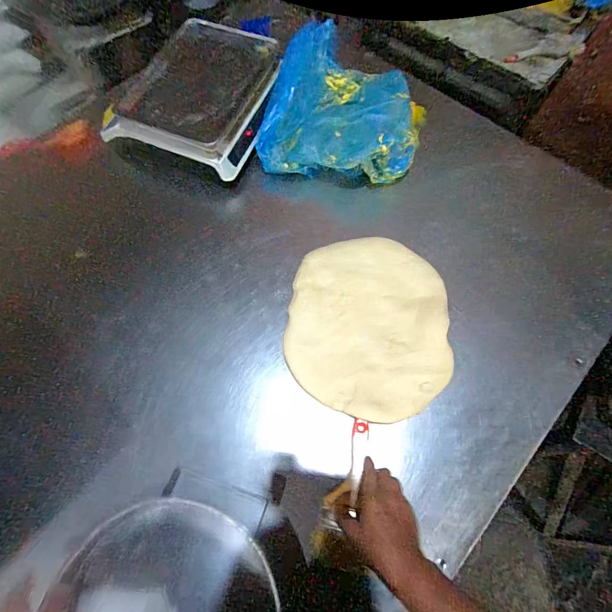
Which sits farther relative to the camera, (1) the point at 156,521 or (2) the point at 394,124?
(2) the point at 394,124

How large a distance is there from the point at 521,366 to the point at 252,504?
1.666 feet

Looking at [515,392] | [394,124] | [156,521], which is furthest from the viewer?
[394,124]

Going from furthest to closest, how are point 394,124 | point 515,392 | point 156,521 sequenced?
point 394,124 → point 515,392 → point 156,521

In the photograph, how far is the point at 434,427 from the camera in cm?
56.2

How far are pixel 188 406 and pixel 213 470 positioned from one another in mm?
113

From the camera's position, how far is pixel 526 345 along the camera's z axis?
613 mm

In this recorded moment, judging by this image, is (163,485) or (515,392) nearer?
(163,485)

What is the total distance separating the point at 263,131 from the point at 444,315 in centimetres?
52.5

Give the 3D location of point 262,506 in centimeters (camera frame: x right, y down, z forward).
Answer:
(-6.6, 30.6, 52.8)

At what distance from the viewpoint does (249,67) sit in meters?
0.75

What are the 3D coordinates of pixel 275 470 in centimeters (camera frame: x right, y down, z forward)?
(-4.8, 26.0, 54.8)

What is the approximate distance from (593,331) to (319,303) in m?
0.48

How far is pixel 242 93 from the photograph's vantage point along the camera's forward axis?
0.74 metres

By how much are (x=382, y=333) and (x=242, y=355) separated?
25.4 centimetres

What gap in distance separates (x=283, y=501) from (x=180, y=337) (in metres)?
0.33

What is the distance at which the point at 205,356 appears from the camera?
2.066 feet

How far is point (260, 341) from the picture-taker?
2.077 ft

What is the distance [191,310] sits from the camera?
666 millimetres

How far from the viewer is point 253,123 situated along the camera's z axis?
73.0 cm

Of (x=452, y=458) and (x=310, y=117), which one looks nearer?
(x=452, y=458)

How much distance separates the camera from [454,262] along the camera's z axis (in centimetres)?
68.6

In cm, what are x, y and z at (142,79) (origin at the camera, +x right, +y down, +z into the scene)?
(-35.0, -48.5, 74.0)
